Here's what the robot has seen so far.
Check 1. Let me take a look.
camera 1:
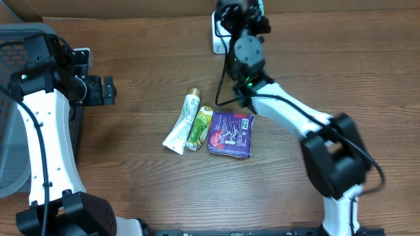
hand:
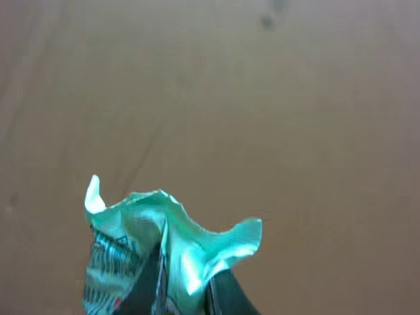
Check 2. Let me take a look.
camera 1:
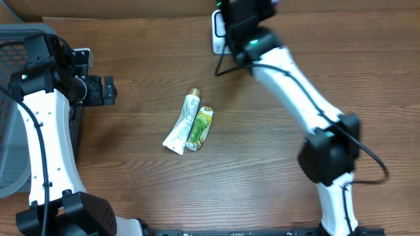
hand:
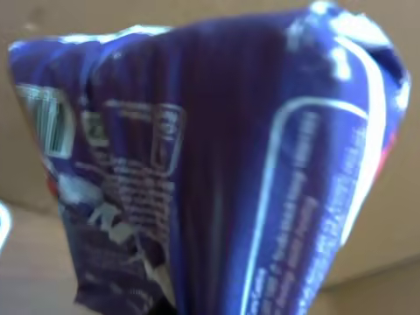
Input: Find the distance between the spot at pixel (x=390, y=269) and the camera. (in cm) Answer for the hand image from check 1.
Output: 47.2 cm
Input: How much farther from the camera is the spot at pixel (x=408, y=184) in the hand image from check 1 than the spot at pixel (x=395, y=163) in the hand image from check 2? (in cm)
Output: 6.8 cm
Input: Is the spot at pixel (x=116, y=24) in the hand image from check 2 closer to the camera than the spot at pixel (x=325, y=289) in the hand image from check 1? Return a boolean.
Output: true
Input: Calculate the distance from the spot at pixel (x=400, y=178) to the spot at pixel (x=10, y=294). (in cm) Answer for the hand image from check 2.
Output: 50.2 cm
